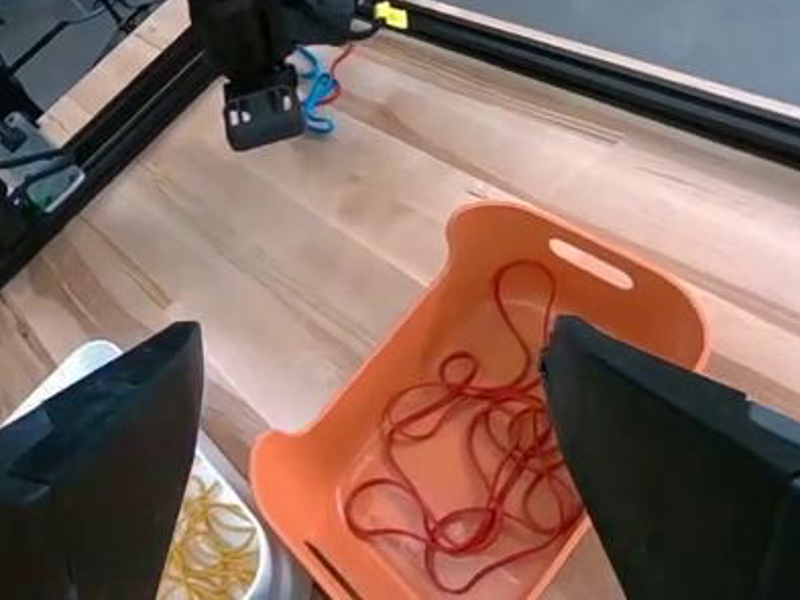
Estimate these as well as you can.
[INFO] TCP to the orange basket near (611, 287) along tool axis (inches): 8.4
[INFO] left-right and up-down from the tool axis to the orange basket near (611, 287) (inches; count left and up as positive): [-5.5, -3.5]
